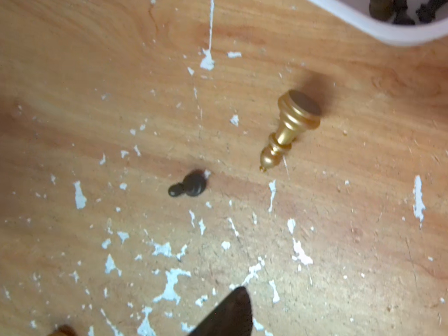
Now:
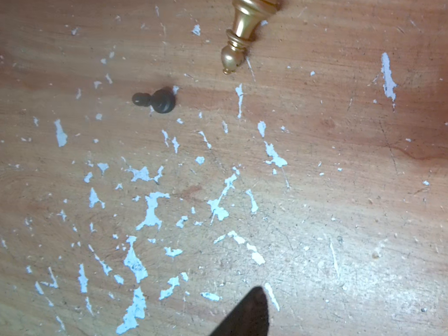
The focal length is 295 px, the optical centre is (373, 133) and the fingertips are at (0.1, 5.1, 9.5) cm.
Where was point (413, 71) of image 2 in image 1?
[442, 198]
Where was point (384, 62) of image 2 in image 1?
[417, 184]
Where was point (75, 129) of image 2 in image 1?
[96, 194]
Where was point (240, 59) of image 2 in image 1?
[277, 160]
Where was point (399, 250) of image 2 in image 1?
out of view
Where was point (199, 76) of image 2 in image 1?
[233, 165]
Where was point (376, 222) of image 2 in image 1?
[392, 328]
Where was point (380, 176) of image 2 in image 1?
[400, 287]
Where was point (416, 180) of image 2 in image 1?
[433, 296]
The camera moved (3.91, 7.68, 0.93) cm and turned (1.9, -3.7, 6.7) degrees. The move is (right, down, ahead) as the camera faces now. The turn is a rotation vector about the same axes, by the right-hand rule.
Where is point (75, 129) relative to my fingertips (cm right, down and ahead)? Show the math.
Same point in image 1: (96, 194)
Lens distortion: small
With the camera's turn undone = (96, 194) rotated by (-1.9, 3.7, -6.7) degrees = (137, 230)
Disparity in y = 230 - 129 = 101 px
Pixels from centre = 230 - 133 = 97 px
Depth = (focal length × move down - pixels from centre × move ahead) / disparity = (295 × 7.68 - 97 × 0.93) / 101 = (2265.6 - 90.21) / 101 = 2175.39 / 101 = 21.5 cm
Right of the camera = (x - centre x) × depth / focal length = (75 - 373) × 21.5 / 295 = -21.7 cm
Down from the camera = (y - centre y) × depth / focal length = (129 - 133) × 21.5 / 295 = -0.3 cm
Offset = (right, down, depth) - fingertips = (-21.7, -0.3, 21.5) - (0.1, 5.1, 9.5) = (-21.8, -5.4, 12.0) cm
If I closed now, would that point be between the fingertips? no
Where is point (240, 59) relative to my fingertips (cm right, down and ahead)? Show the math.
Same point in image 1: (277, 160)
Lens distortion: small
With the camera's turn undone = (277, 160) rotated by (-1.9, 3.7, -6.7) degrees = (302, 179)
Disparity in y = 179 - 59 = 120 px
Pixels from centre = 179 - 133 = 46 px
Depth = (focal length × move down - pixels from centre × move ahead) / disparity = (295 × 7.68 - 46 × 0.93) / 120 = (2265.6 - 42.78) / 120 = 2222.82 / 120 = 18.5 cm
Right of the camera ≈ -8.4 cm
Down from the camera ≈ -4.4 cm
Offset = (right, down, depth) - fingertips = (-8.4, -4.4, 18.5) - (0.1, 5.1, 9.5) = (-8.5, -9.5, 9.0) cm
If I closed now, would that point be between the fingertips? no
